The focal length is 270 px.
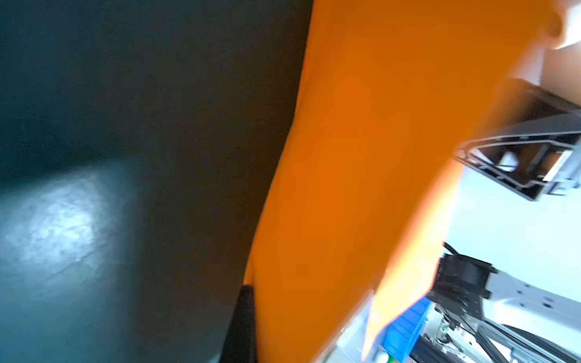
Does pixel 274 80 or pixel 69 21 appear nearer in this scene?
pixel 69 21

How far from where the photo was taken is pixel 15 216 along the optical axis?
0.269 feet

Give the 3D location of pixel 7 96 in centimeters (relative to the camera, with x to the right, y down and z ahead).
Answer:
(-8.8, -2.4, 6.9)

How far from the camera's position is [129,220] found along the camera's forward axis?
115 mm

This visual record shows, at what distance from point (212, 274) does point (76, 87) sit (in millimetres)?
129

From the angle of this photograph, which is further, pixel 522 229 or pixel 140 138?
pixel 522 229

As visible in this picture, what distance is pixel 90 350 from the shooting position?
12.4cm

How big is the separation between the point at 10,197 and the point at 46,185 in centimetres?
1.0

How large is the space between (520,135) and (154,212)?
281 millimetres

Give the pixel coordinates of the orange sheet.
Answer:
[362,152]

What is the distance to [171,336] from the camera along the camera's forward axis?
16.4 centimetres

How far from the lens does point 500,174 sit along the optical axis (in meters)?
0.259

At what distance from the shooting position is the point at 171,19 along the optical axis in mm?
98

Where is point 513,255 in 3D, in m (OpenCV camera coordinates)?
(0.593, 0.181, 0.827)

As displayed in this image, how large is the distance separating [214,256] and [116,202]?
0.075 meters

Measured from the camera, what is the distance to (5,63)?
0.066m

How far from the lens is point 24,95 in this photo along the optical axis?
72mm

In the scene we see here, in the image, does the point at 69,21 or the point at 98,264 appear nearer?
the point at 69,21
